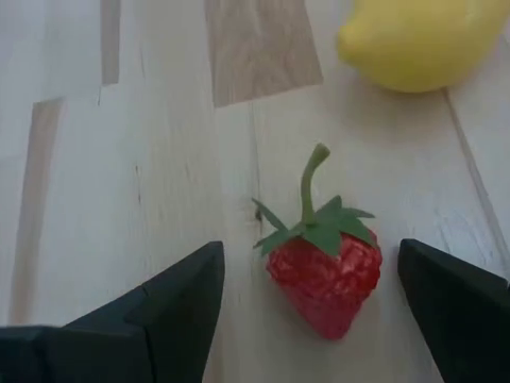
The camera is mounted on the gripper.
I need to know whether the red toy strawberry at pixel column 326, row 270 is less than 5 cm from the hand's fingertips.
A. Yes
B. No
A
